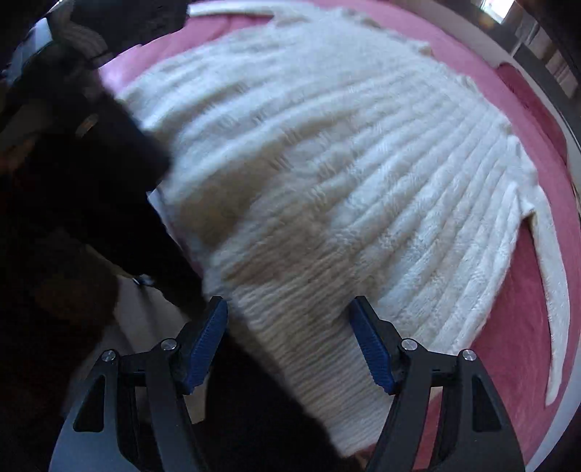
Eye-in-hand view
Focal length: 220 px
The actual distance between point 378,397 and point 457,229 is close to 12.9 cm.
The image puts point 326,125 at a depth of 13.8 cm.
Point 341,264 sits 12.0 cm from the camera.
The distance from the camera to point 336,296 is 11.7 cm.
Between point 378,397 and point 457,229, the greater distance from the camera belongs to point 457,229.
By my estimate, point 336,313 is 11.5 cm from the camera.
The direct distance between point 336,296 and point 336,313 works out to 1.0 cm.
